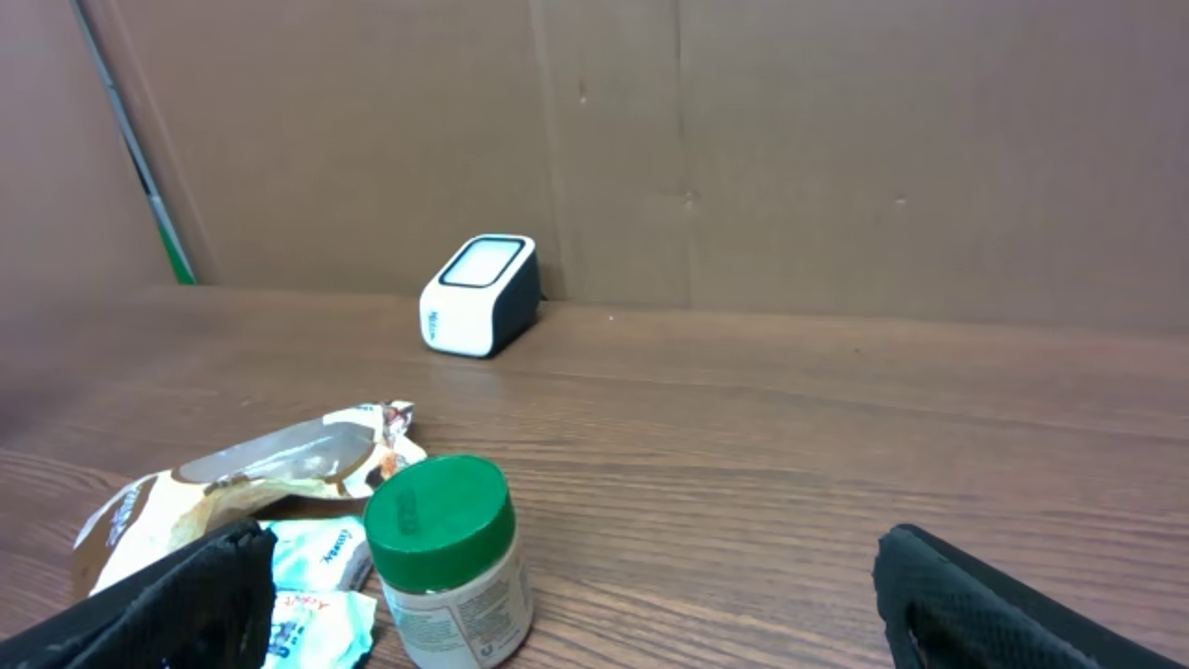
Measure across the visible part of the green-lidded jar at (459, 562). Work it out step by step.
Actual size ≈ 6.0 cm
Edges: (383, 585), (518, 546)
Size in pixels = √((518 − 383)² + (585 − 546)²) = 141 px
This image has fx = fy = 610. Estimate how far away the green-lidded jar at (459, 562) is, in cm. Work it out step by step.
Distance = focal length × actual size ÷ size in pixels = 610 × 6.0 ÷ 141 = 26.0 cm
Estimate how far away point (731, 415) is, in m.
0.459
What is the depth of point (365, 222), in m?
0.791
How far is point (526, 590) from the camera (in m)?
0.291
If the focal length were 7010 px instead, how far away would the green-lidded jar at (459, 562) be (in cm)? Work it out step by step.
Distance = focal length × actual size ÷ size in pixels = 7010 × 6.0 ÷ 141 = 298.3 cm
